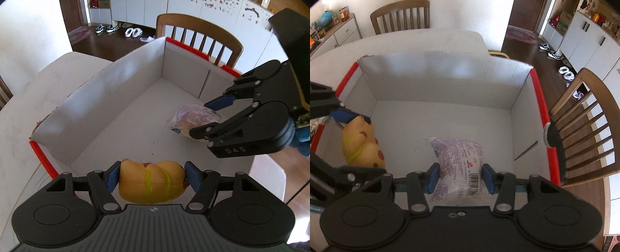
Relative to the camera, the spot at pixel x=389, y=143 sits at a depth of 0.208 meters.
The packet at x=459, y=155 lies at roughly 0.128 meters from the camera.
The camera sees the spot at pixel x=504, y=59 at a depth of 0.163 meters.
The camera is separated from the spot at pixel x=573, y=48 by 1.202 meters.
